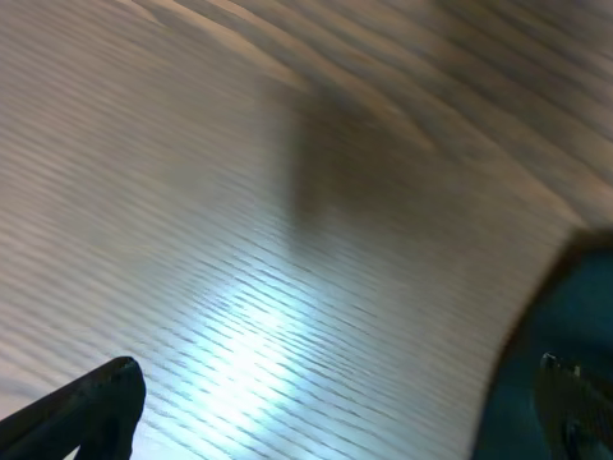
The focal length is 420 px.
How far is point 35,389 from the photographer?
0.21m

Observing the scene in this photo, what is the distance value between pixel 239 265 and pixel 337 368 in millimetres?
67

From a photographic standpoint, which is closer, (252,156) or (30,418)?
(30,418)

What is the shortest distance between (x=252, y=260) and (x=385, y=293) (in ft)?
0.21

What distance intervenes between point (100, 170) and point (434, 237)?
0.16 metres

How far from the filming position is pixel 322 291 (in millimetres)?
193

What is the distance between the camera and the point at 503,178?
0.18 metres

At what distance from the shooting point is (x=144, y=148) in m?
0.20

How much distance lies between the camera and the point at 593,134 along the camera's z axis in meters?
0.17

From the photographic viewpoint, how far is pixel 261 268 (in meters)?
0.19

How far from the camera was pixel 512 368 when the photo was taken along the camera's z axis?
0.19m

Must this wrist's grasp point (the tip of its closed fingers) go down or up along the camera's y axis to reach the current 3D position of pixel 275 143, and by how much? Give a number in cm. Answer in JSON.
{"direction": "up", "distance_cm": 7.3}

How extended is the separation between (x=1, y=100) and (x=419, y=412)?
242 mm

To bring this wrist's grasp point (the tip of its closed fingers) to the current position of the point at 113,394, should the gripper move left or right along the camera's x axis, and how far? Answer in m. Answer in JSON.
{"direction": "left", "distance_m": 0.045}

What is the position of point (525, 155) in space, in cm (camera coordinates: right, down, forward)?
(9.8, -3.4, 17.8)

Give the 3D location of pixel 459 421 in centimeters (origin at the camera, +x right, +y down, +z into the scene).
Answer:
(7.3, 9.1, 19.2)

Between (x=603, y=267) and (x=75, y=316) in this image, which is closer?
(x=603, y=267)

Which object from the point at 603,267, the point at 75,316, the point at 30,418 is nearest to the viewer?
the point at 30,418

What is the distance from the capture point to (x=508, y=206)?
0.593 ft

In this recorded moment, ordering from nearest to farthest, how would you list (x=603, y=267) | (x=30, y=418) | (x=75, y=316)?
(x=30, y=418)
(x=603, y=267)
(x=75, y=316)

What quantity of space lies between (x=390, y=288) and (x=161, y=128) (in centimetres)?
12.7

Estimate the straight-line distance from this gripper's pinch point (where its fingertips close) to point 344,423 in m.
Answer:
0.12

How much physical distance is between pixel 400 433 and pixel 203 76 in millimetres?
190

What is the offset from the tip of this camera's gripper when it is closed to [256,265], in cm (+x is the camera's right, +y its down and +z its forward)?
(-3.0, -1.8, 10.0)

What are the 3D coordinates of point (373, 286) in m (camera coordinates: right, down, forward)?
(0.031, 0.026, 0.190)

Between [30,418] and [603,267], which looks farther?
[603,267]

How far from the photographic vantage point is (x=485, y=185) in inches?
7.13
